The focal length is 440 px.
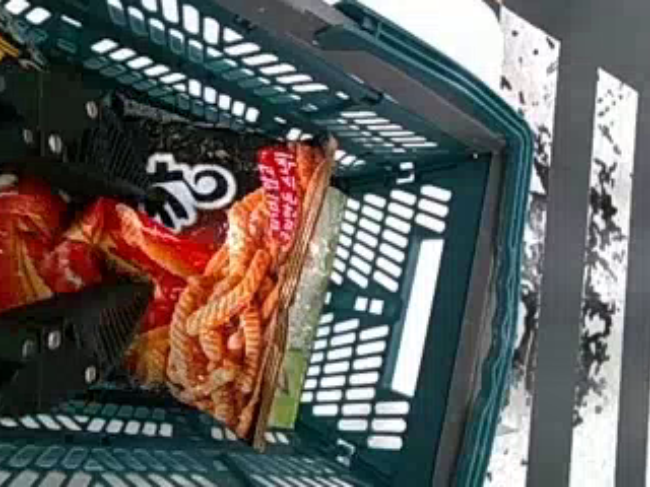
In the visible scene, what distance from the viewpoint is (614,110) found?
2.235 metres

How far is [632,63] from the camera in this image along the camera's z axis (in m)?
2.334

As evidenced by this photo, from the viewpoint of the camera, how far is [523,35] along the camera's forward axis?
1810mm

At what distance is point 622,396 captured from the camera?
90.04 inches

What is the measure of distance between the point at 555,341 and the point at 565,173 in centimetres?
72.5

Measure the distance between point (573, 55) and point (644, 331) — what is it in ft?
4.781

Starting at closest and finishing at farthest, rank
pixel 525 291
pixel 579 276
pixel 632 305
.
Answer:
pixel 525 291 < pixel 579 276 < pixel 632 305

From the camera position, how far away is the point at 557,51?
6.391 ft

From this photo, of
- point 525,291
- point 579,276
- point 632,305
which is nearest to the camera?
point 525,291

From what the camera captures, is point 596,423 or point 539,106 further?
point 596,423

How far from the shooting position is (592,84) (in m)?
2.112

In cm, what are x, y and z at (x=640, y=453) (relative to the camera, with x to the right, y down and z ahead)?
(161.1, 108.0, 239.8)

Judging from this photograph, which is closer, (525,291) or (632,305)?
(525,291)

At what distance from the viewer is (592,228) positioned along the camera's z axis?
2116 millimetres

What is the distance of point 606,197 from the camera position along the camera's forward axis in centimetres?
218.6

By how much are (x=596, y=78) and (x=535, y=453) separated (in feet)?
5.567

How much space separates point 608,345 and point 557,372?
43.4 cm

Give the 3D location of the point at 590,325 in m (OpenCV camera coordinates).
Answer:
(1.199, 0.375, 2.105)

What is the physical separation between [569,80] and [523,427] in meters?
1.485

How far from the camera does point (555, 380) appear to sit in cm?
195.0

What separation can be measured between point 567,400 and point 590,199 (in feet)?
2.963

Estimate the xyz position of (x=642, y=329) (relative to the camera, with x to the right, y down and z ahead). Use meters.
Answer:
(1.630, 0.446, 2.406)
